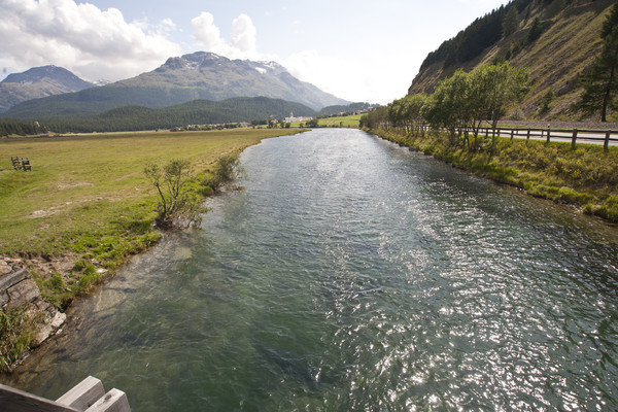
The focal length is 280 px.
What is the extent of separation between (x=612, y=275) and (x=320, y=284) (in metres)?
17.5

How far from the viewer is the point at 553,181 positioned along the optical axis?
3102 centimetres

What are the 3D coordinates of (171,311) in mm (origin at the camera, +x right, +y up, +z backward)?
(-7402, -5683, -15055)

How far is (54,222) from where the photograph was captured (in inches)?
872

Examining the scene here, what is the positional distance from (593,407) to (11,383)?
21642 millimetres

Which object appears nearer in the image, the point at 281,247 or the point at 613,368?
the point at 613,368

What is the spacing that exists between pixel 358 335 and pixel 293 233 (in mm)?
12468

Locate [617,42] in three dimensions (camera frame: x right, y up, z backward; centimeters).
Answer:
(5691, 3012, -5159)

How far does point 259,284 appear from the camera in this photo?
17.3 metres

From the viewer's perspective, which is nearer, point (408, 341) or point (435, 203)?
point (408, 341)

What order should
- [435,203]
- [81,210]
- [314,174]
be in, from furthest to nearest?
1. [314,174]
2. [435,203]
3. [81,210]

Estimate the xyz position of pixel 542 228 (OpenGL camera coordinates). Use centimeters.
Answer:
(1966, -187, -2356)

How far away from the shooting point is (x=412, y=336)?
12961 millimetres

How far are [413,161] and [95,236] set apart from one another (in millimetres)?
55067

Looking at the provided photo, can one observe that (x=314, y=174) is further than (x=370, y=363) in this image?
Yes

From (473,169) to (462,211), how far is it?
2125 centimetres

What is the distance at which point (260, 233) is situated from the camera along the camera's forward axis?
24688mm

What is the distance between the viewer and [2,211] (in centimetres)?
2503

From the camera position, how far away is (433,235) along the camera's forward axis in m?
23.5

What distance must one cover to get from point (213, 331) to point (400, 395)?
871cm

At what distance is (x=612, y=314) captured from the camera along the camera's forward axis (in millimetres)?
13867

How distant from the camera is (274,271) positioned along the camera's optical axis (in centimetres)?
1861

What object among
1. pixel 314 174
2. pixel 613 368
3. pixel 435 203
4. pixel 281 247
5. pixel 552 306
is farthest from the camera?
pixel 314 174
